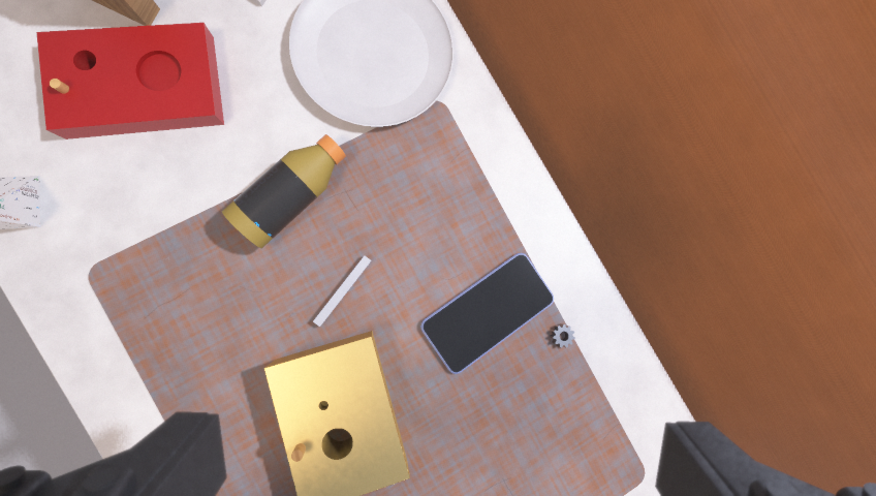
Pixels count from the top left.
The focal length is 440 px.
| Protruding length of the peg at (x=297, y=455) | 17mm |
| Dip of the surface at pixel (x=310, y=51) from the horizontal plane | 20° |
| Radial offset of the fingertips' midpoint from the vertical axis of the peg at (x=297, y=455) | 145mm |
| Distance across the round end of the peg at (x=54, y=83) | 9mm |
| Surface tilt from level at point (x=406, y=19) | 2° |
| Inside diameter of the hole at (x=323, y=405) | 9mm |
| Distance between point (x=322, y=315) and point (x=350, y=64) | 278mm |
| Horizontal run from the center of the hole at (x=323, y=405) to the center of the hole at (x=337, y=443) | 38mm |
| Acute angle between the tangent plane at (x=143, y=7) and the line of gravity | 0° |
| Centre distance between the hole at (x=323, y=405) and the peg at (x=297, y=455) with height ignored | 44mm |
